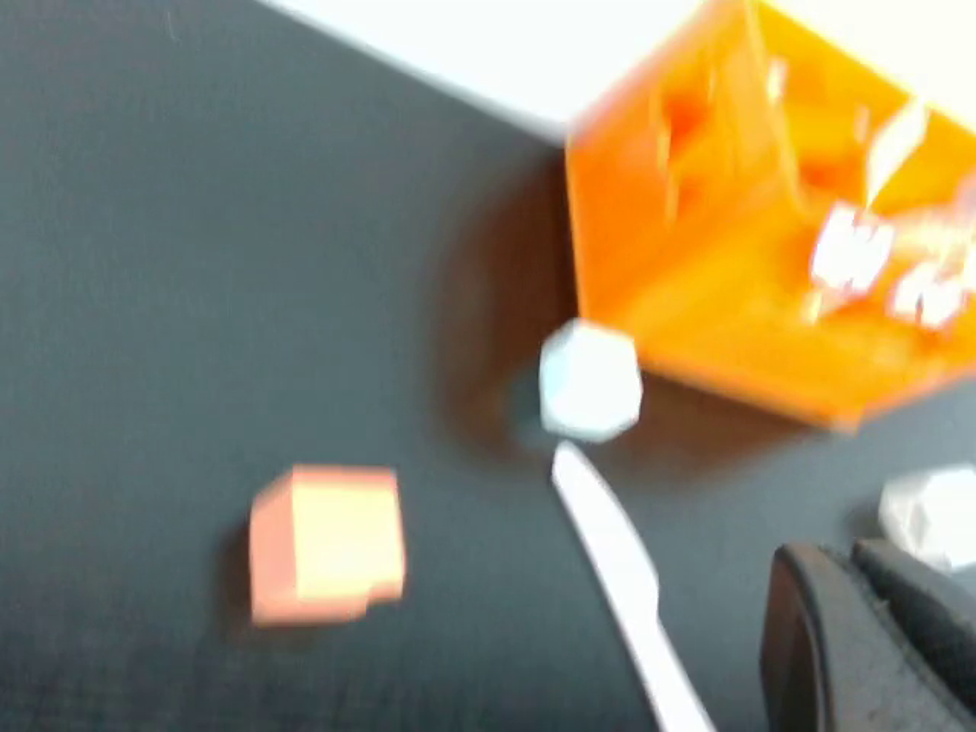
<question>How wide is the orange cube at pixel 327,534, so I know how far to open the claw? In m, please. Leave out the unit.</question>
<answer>0.053</answer>
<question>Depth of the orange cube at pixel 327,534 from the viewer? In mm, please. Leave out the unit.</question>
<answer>304</answer>
